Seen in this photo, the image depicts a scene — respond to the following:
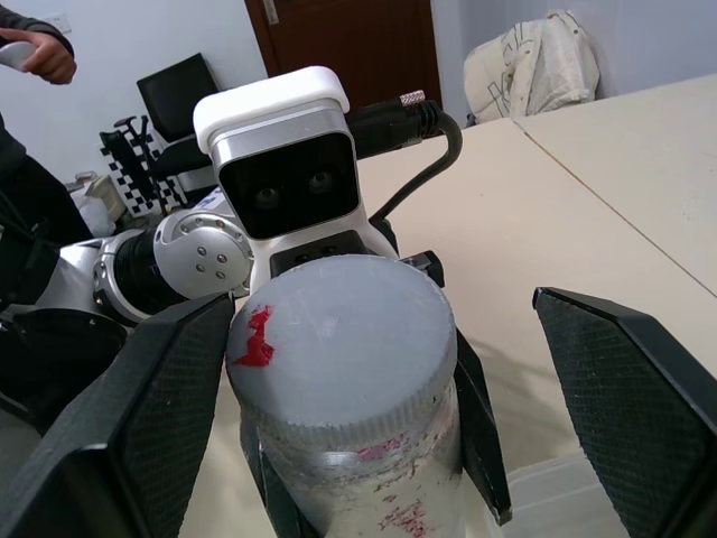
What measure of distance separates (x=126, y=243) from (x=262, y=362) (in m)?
0.228

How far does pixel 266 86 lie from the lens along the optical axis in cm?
12.8

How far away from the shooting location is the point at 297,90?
0.126m

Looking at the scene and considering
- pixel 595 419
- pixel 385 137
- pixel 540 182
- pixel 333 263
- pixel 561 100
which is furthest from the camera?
pixel 561 100

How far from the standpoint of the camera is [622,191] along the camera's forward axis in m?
0.458

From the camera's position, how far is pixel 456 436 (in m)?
0.105

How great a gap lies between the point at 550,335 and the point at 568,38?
1194 millimetres

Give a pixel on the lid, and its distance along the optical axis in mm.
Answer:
(342, 342), 88 mm

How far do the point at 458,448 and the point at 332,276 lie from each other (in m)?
0.054

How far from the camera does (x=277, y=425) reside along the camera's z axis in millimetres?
79

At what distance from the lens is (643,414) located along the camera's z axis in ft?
0.214

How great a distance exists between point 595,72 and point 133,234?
1142 millimetres

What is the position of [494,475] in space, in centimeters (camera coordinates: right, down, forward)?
(3.6, 5.2, 10.9)

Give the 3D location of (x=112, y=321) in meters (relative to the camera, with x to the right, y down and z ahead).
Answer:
(-0.156, 0.035, 0.288)

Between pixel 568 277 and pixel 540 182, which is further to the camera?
pixel 540 182

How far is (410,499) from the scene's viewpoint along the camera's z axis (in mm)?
95

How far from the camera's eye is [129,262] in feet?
0.869

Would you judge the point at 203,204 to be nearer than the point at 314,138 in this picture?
No
